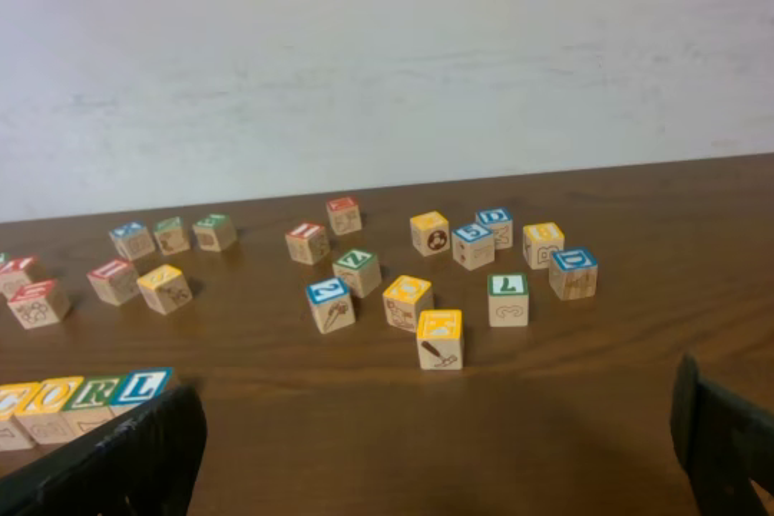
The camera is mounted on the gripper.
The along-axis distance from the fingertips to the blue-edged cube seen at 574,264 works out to 26.8 cm.
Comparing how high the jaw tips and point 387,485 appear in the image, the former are higher.
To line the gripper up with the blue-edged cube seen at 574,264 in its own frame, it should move 11.4 cm right and 9.1 cm down.
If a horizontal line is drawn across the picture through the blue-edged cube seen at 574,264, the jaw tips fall below it.
